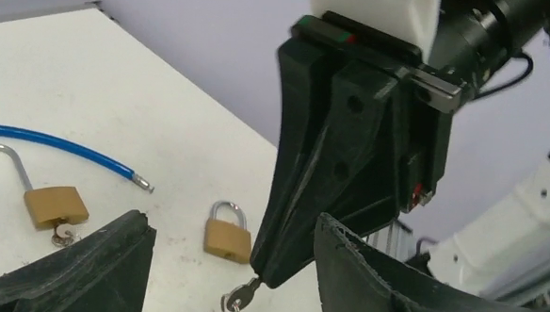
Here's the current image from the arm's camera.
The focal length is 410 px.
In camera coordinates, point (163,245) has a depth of 19.4 in.
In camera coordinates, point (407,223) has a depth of 34.1 in.
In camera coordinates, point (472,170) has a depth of 30.8 in.
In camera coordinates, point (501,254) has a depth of 18.8 in.
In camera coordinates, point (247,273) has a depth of 21.2 in.
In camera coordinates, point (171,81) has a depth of 30.6 in.
